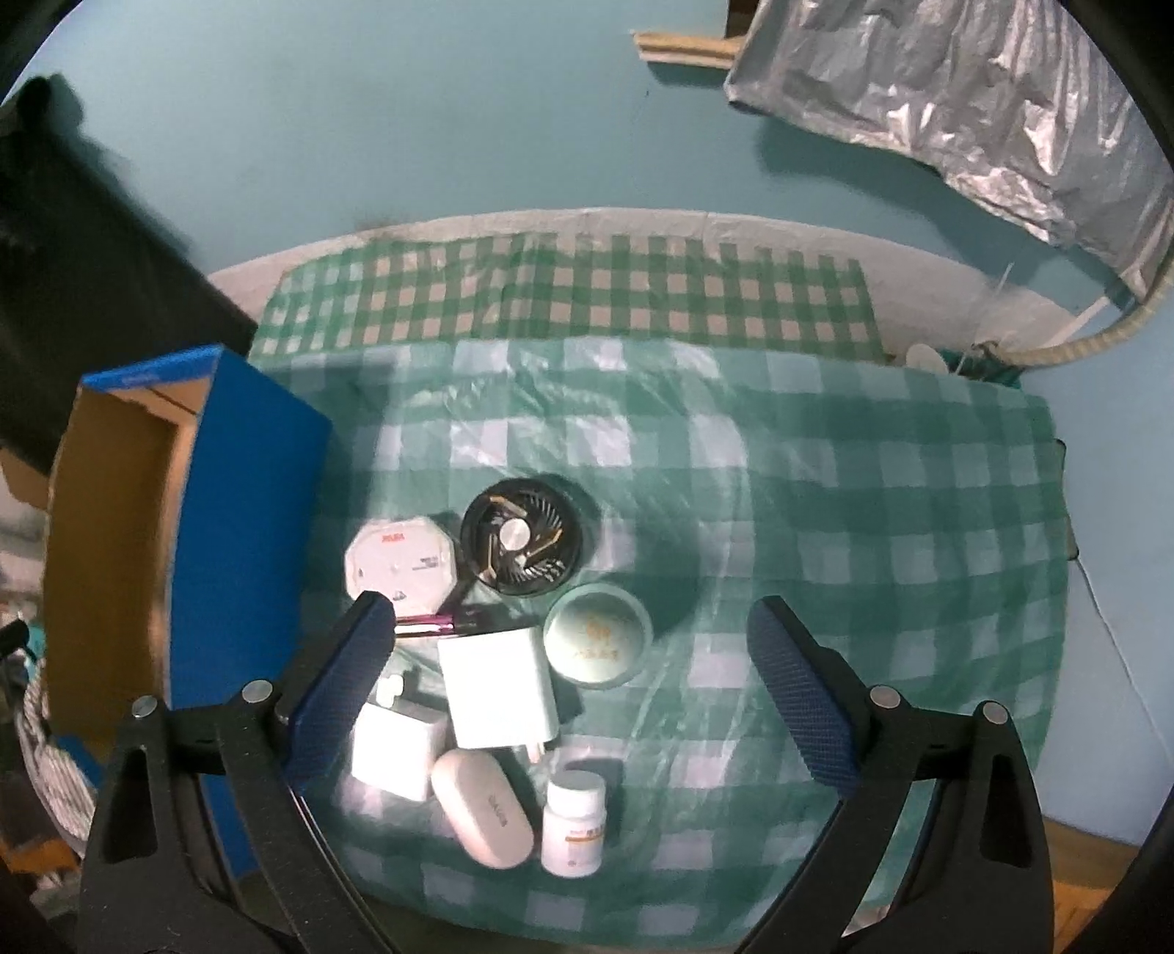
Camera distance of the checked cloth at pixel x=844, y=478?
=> approximately 23.1 cm
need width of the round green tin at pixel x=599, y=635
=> approximately 4.1 cm
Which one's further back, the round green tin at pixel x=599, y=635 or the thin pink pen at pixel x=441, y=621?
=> the thin pink pen
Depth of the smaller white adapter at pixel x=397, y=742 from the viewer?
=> approximately 19.6 cm
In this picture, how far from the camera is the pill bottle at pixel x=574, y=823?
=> approximately 17.4 cm
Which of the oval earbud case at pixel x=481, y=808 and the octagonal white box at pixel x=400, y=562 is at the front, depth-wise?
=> the oval earbud case
